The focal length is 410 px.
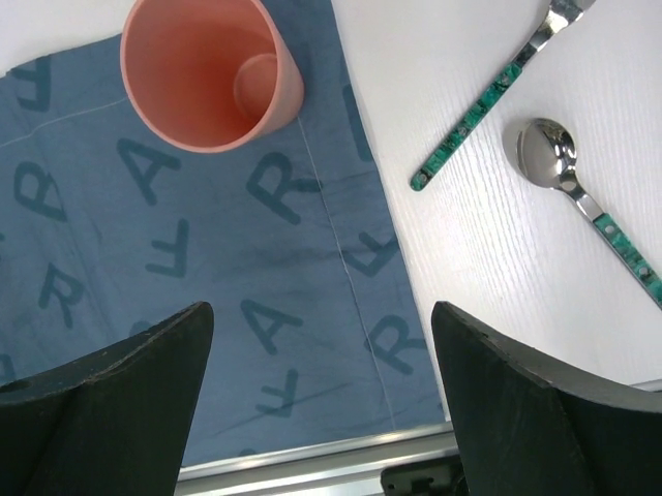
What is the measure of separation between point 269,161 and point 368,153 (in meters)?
0.083

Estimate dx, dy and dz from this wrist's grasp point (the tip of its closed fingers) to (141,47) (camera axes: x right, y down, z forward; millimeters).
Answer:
(-98, -130, 66)

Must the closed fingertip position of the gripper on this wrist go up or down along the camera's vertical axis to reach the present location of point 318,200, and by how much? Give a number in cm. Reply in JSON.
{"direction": "up", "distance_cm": 6.3}

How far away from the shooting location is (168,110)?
0.232m

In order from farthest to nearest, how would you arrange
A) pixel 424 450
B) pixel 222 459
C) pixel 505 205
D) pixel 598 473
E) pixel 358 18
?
1. pixel 222 459
2. pixel 424 450
3. pixel 505 205
4. pixel 358 18
5. pixel 598 473

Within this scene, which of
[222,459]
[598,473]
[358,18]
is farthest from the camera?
[222,459]

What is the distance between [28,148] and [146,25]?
0.233 metres

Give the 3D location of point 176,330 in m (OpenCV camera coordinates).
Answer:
(-0.043, 0.022, 0.113)

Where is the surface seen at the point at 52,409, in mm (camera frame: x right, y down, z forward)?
(-43, 25, 62)

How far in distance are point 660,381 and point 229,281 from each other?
1.289 feet

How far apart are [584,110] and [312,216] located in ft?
0.736

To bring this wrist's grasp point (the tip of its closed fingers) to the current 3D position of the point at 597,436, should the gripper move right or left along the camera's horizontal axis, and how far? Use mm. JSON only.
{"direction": "right", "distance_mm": 43}

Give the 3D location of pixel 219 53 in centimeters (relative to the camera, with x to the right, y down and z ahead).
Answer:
(-7.8, -13.9, 28.2)

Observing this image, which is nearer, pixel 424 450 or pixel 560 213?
pixel 560 213

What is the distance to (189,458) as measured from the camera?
436 mm

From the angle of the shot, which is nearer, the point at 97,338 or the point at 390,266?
the point at 390,266

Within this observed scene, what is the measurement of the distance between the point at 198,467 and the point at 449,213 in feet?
1.256

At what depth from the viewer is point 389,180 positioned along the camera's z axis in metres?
0.334

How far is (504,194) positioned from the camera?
325 mm

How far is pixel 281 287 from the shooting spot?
369 millimetres

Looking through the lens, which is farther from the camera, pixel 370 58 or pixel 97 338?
pixel 97 338

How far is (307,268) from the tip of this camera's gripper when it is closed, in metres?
0.212

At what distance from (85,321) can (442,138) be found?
0.379 metres

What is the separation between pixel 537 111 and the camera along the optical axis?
305mm

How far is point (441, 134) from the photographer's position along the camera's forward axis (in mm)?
319

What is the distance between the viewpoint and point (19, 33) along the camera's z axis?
340 mm

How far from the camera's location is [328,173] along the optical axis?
1.104 ft
